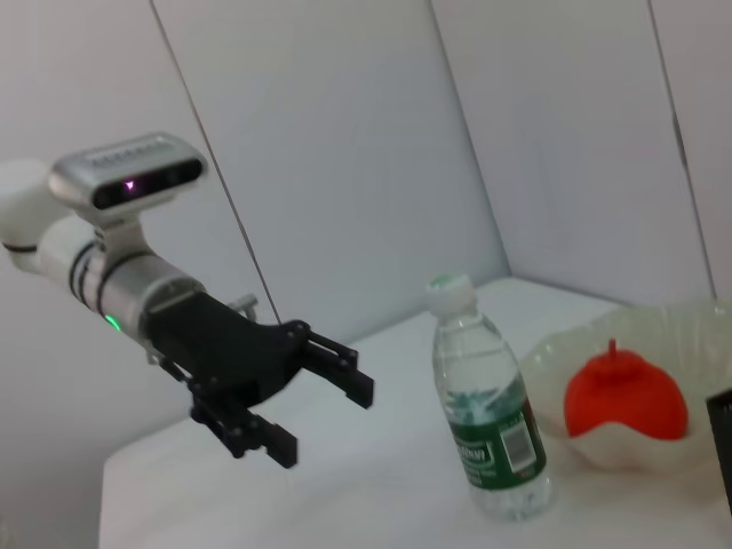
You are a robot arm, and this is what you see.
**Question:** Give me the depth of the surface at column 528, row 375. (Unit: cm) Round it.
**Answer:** That's 60 cm.

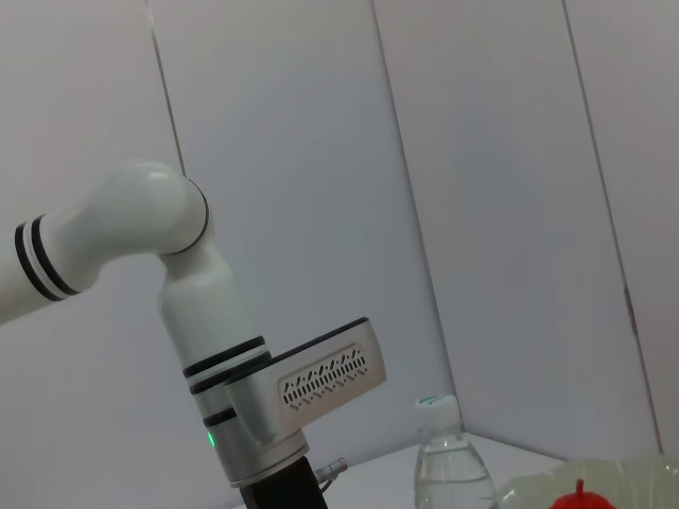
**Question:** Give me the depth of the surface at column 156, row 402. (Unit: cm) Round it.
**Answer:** That's 86 cm.

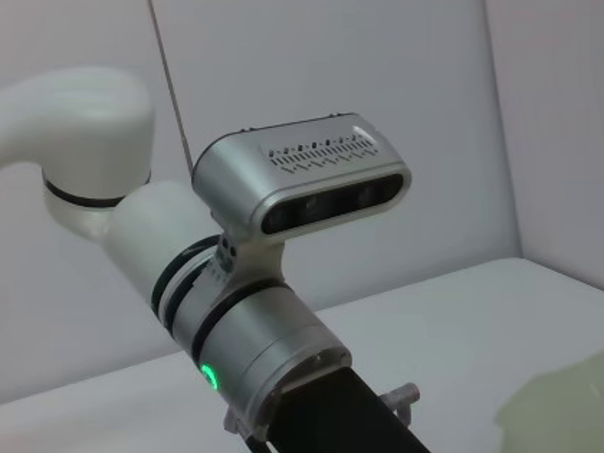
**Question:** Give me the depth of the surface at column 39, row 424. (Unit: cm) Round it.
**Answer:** That's 79 cm.

